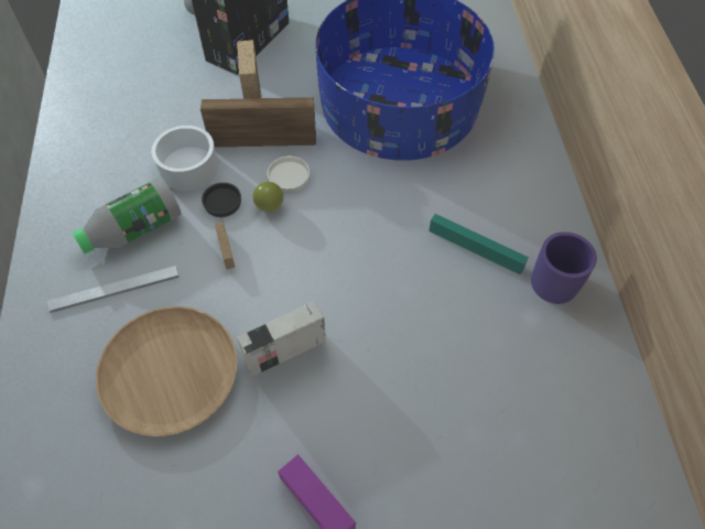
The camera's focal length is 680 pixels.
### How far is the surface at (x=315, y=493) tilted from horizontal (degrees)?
0

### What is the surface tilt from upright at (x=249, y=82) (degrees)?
0

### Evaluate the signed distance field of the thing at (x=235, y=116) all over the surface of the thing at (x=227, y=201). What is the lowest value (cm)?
7.1

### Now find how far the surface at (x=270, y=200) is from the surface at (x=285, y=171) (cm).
7.9

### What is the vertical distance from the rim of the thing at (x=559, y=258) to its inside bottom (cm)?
6.1

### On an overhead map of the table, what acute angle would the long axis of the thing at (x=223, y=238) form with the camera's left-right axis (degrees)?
72

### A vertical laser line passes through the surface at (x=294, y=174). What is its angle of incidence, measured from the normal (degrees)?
0

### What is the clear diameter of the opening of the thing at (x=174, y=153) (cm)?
7.0

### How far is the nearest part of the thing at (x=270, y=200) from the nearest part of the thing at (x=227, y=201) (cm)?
1.8

